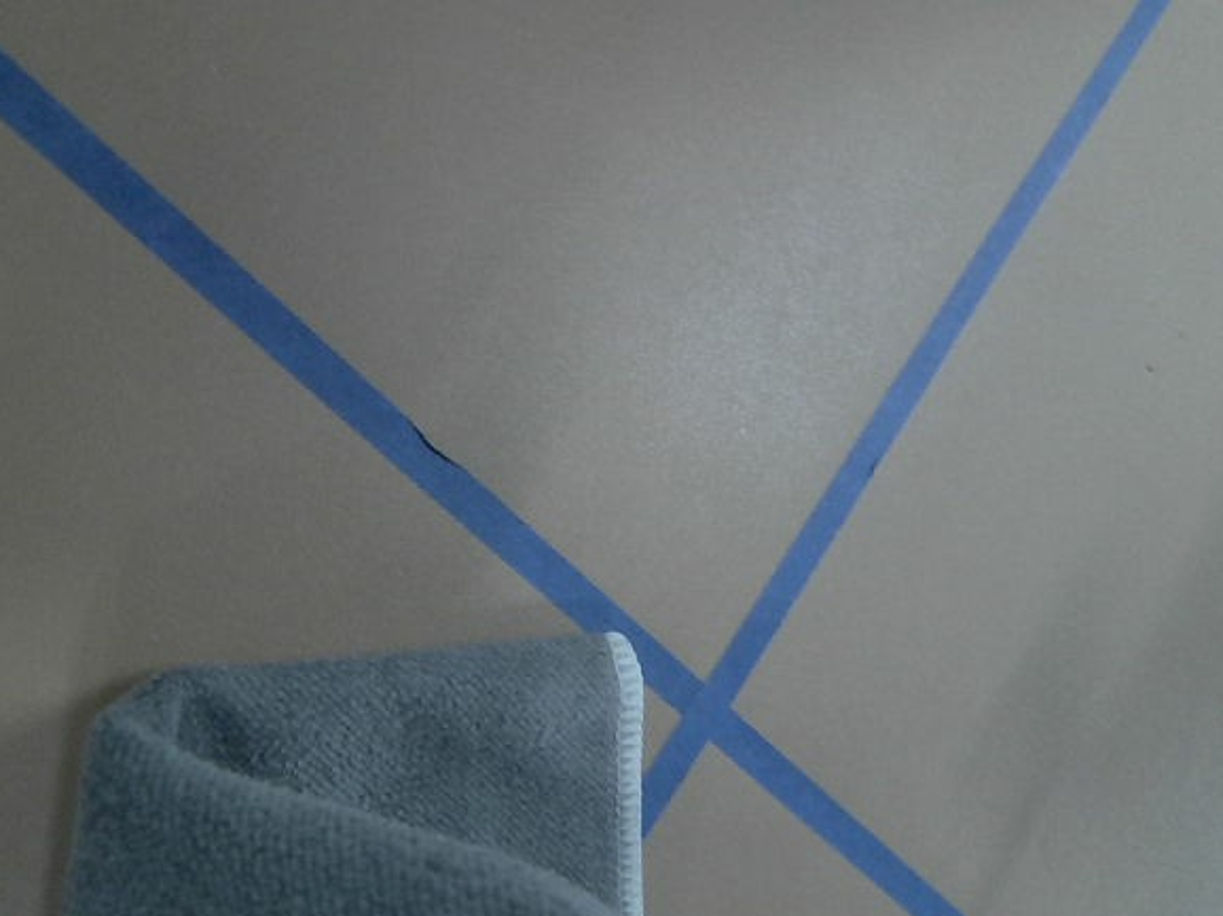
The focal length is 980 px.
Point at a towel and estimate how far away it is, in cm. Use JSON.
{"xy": [384, 834], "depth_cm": 17.2}
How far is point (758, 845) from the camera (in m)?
0.26
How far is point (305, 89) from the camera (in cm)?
21.4
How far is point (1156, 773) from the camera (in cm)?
32.5
